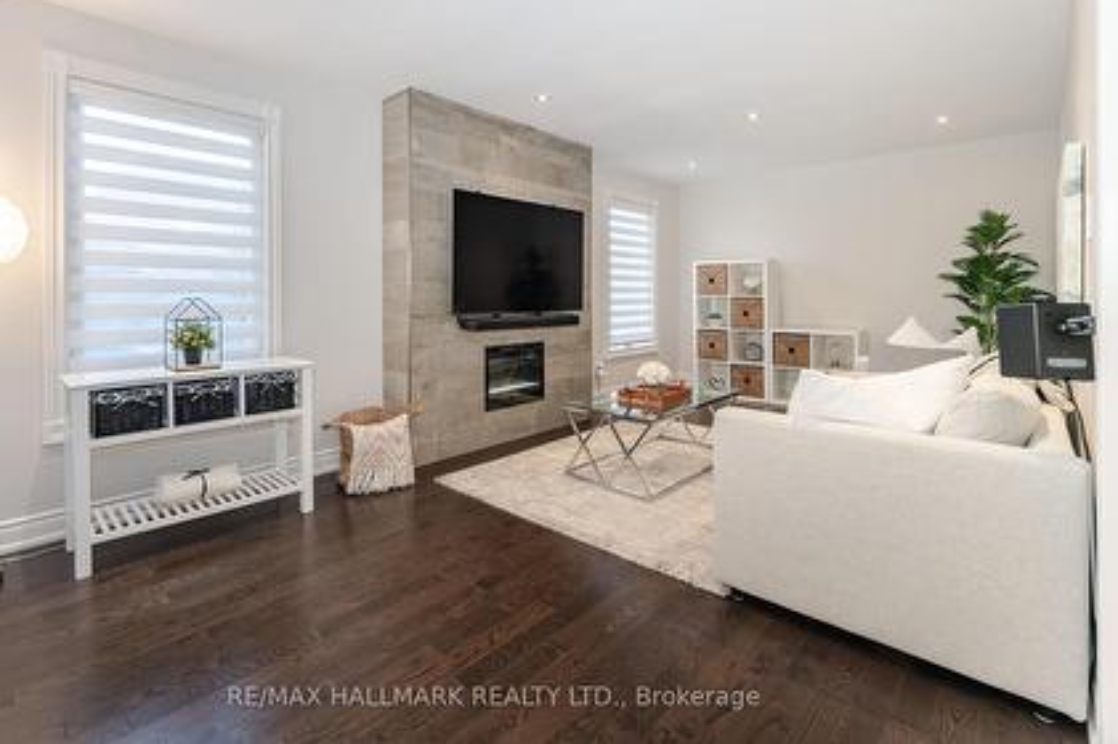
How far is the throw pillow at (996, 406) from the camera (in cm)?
174.8
